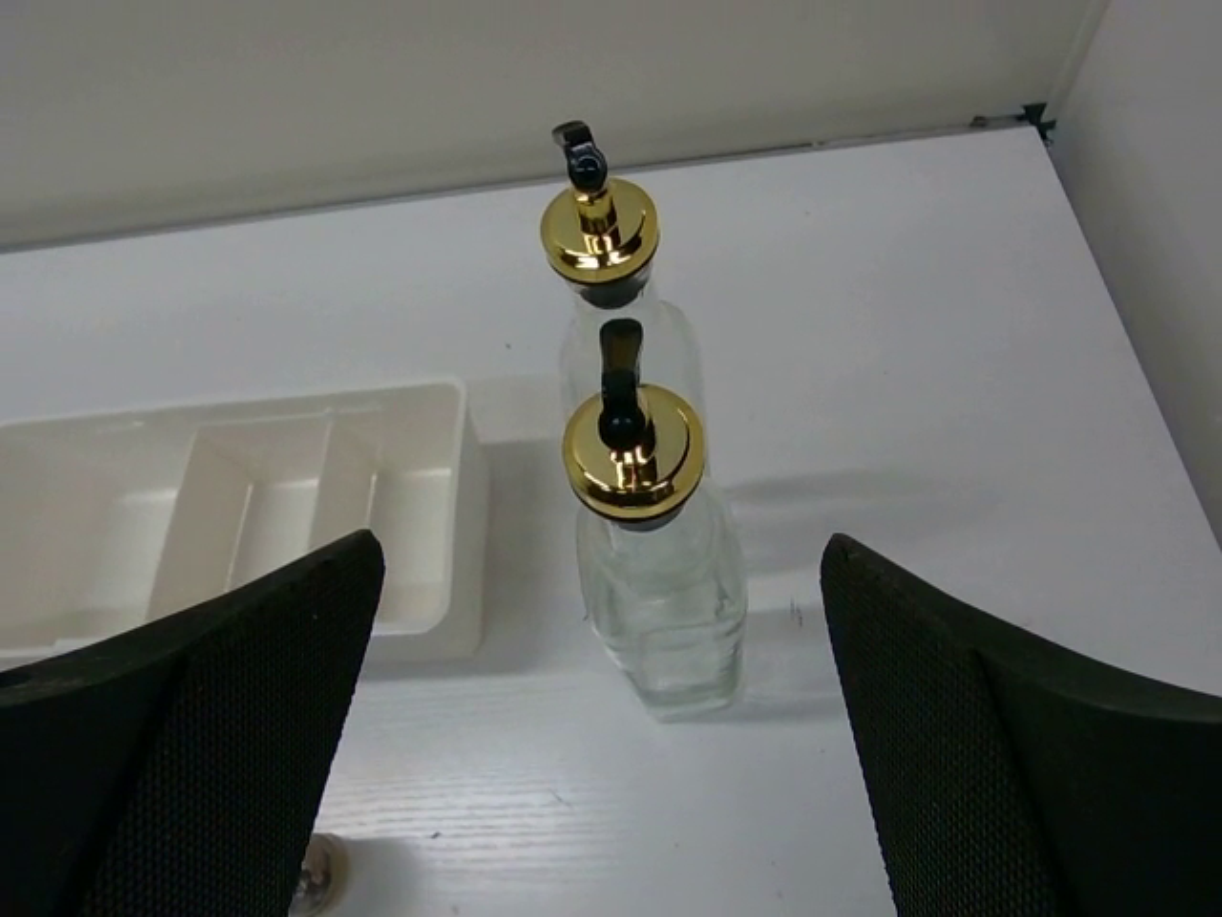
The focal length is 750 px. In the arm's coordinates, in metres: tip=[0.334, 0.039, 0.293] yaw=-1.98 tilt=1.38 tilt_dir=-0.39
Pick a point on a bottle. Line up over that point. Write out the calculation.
Bottle: at (659, 554)
Going straight down, the gripper lands at: (695, 749)
Offset right in the picture ≈ 0.006 m, after correcting for the viewing angle (in raw pixels, the point is left of the landing spot)
Offset up in the picture ≈ 0.024 m
Picture right, in the arm's axes = (cos(yaw), sin(yaw)) = (cos(-1.98), sin(-1.98)) = (-0.398, -0.917)
Picture up, in the arm's axes = (-sin(yaw), cos(yaw)) = (0.917, -0.398)
Move = offset right × picture right + offset up × picture up = 0.006 × (-0.398, -0.917) + 0.024 × (0.917, -0.398) = (0.020, -0.015) m
Target = tip + move = (0.334, 0.039) + (0.020, -0.015) = (0.354, 0.024) m
Length of the move = √(0.020² + (-0.015)²) = 0.025 m
Lined up before moving (within 0.02 m)? 0.025 ≥ 0.02, so no
